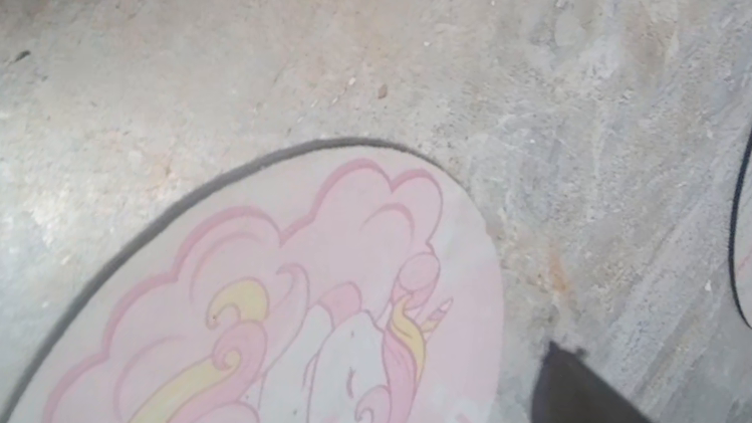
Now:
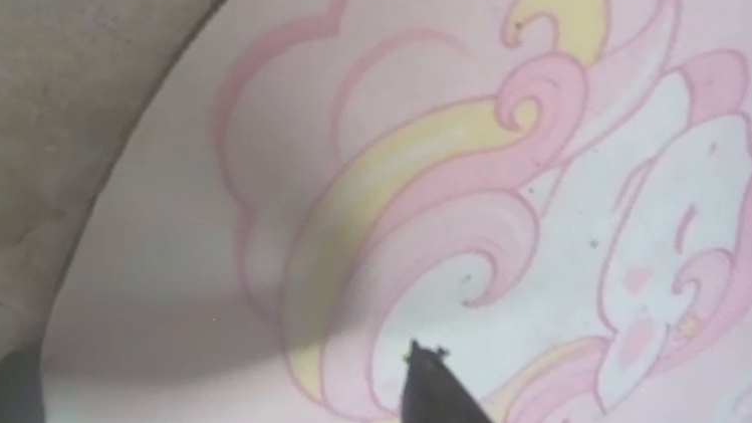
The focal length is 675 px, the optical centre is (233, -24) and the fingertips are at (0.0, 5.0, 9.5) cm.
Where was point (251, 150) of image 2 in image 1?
out of view
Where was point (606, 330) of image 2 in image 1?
out of view
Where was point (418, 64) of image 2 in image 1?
[160, 356]
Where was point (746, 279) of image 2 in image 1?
[401, 397]
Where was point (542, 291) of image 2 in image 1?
out of view
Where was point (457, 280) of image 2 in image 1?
out of view
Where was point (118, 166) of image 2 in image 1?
out of view
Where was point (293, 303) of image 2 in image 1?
out of view
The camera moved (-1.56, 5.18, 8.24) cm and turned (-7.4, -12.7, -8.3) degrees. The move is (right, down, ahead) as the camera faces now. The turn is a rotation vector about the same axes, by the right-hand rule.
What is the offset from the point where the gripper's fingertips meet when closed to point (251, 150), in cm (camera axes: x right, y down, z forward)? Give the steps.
In image 1: out of view, so can't triangulate
Depth ≈ 9.0 cm
Right of the camera = (x − centre x) × depth / focal length = (251 − 233) × 9.0 / 675 = 0.2 cm
Down from the camera = (y − centre y) × depth / focal length = (150 − (-24)) × 9.0 / 675 = 2.3 cm
Offset = (right, down, depth) − fingertips = (0.2, 2.3, 9.0) − (0.0, 5.0, 9.5) = (0.2, -2.7, -0.5) cm
Would the fingertips close on that exact spot? no
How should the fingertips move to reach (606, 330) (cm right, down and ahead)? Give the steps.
In image 1: out of view, so can't triangulate
Depth ≈ 12.4 cm
Right of the camera ≈ 6.9 cm
Down from the camera ≈ 6.1 cm
Offset = (right, down, depth) − fingertips = (6.9, 6.1, 12.4) − (0.0, 5.0, 9.5) = (6.9, 1.1, 2.9) cm
Would the fingertips close on that exact spot? no
